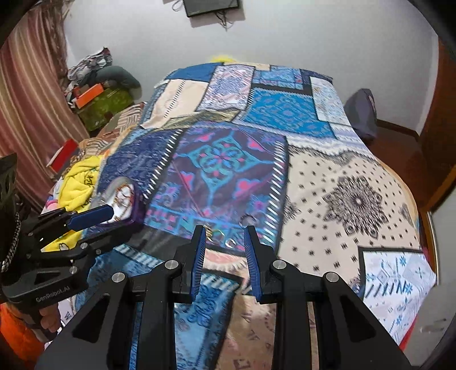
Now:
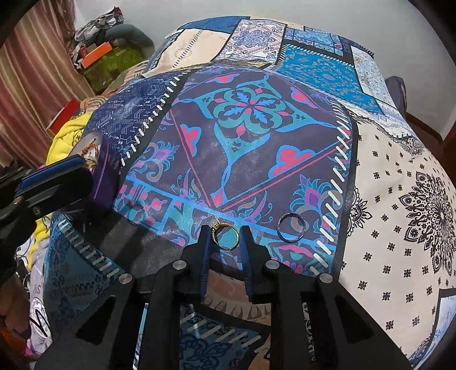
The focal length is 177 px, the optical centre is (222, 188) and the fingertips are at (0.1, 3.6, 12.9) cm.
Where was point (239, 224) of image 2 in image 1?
[219, 224]
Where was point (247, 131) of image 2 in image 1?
[219, 174]
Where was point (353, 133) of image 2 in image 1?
[286, 164]
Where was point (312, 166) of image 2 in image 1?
[258, 188]
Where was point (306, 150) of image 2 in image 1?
[254, 180]
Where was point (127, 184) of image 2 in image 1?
[152, 209]
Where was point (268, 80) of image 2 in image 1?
[233, 136]
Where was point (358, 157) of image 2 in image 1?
[289, 178]
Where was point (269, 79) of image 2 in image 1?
[234, 134]
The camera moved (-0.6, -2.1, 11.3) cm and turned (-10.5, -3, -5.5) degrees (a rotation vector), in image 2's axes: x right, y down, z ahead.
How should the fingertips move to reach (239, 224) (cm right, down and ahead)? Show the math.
Same point in image 1: (219, 224)
Lens distortion: small
Corrected for the turn = (219, 224) rotated by (10.5, 3, 5.5) degrees = (226, 191)
Parallax in y = 191 − 224 = -33 px
Pixels from centre = 191 − 188 = 3 px
Depth = (focal length × move down − pixels from centre × move ahead) ÷ parallax = (177 × (-2.1) − 3 × 11.3) ÷ (-33) = (-371.7 − 33.9) ÷ (-33) = -405.6 ÷ (-33) = 12.3 cm
Right of the camera = (x − centre x) × depth ÷ focal length = (239 − 222) × 12.3 ÷ 177 = 1.2 cm
Down from the camera = (y − centre y) × depth ÷ focal length = (224 − 188) × 12.3 ÷ 177 = 2.5 cm
From the fingertips = (right, down, depth) − fingertips = (1.2, 2.5, 12.3) − (0.1, 3.6, 12.9) = (1.1, -1.1, -0.6) cm
Between the fingers? maybe
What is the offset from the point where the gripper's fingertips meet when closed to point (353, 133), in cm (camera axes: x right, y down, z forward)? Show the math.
Same point in image 1: (286, 164)
Lens distortion: too large to triangulate
Estimated depth ≈ 12.2 cm
Right of the camera ≈ 11.9 cm
Down from the camera ≈ -5.0 cm
From the fingertips = (right, down, depth) − fingertips = (11.9, -5.0, 12.2) − (0.1, 3.6, 12.9) = (11.8, -8.6, -0.7) cm
Between the fingers? no
